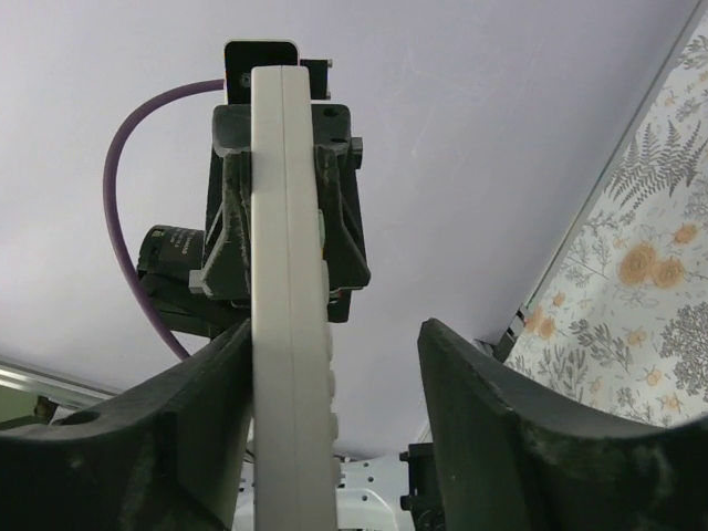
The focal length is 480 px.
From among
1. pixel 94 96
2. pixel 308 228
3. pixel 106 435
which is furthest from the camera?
pixel 94 96

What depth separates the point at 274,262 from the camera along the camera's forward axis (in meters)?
0.130

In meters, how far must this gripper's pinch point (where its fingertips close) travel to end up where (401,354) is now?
0.637

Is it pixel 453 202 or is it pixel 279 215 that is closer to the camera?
pixel 279 215

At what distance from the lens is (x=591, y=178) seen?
0.674 meters

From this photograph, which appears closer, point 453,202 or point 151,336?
point 453,202

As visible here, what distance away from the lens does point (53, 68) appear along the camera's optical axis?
591 millimetres

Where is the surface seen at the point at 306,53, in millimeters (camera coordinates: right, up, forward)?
(-60, 266, 601)

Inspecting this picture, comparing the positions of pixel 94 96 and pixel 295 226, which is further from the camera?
pixel 94 96

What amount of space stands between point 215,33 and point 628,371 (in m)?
0.594

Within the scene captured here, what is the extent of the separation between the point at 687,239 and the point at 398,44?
391 mm

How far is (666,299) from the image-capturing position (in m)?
0.436

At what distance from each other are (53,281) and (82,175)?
175 millimetres

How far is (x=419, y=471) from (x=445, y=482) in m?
0.368

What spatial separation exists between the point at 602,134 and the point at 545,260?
0.188m

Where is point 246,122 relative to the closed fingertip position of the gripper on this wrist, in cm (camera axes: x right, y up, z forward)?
(-4.7, 8.8, 7.9)

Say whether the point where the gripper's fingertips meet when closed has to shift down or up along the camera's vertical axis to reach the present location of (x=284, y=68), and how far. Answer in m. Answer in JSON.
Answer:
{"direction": "up", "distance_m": 0.086}

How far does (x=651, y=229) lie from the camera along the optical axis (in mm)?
485

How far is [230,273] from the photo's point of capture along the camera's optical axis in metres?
0.187

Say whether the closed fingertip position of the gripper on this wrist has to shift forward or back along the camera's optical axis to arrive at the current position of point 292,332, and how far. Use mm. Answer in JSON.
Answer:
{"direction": "back", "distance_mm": 26}

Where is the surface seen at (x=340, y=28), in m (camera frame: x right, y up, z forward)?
(-0.018, 0.294, 0.593)

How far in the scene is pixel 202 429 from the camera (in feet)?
0.292

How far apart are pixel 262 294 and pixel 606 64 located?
66.5 centimetres

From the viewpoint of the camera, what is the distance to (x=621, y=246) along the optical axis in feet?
1.694

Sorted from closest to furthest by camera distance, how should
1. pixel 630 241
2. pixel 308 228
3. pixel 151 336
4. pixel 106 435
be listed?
pixel 106 435, pixel 308 228, pixel 630 241, pixel 151 336

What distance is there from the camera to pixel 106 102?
0.610 m

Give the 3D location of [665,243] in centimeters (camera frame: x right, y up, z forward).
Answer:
(29.7, 2.0, 46.0)
